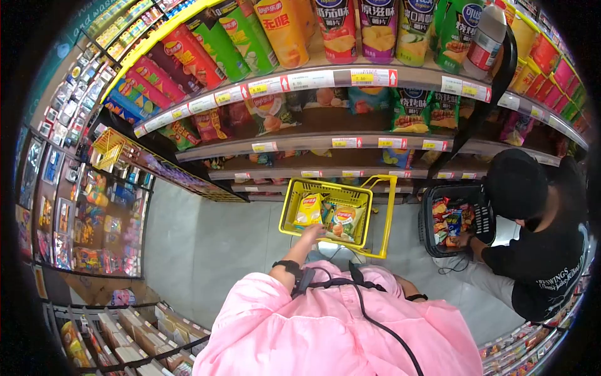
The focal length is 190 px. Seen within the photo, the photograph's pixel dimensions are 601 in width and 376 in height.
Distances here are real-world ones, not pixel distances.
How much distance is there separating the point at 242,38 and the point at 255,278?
0.466m

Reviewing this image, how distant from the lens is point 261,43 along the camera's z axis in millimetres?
278

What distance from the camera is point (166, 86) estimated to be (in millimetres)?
338

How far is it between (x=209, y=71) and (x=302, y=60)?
0.215 metres

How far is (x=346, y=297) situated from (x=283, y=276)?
15.3 cm

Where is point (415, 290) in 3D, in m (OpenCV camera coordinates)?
(0.327, 0.299, 0.463)

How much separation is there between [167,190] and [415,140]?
2433 mm

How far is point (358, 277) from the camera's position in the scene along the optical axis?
0.444m

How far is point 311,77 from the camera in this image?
0.343 meters

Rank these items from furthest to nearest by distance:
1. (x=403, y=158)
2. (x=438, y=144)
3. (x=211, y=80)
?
(x=403, y=158)
(x=438, y=144)
(x=211, y=80)

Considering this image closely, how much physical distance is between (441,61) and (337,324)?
0.506m

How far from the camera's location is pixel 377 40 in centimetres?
24.5

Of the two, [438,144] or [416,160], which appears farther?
[416,160]

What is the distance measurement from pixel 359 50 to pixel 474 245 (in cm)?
93.3

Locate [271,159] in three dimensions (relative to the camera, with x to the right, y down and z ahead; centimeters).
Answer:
(-17.5, -15.4, 91.5)

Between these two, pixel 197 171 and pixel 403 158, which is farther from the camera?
pixel 197 171

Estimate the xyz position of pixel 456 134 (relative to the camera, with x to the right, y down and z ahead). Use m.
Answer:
(0.497, -0.193, 0.485)

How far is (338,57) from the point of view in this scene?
0.309m

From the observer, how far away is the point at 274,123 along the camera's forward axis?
1.905 ft

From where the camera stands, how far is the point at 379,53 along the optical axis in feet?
0.922

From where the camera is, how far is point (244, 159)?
0.953m

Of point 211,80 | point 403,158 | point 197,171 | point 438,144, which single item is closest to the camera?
point 211,80
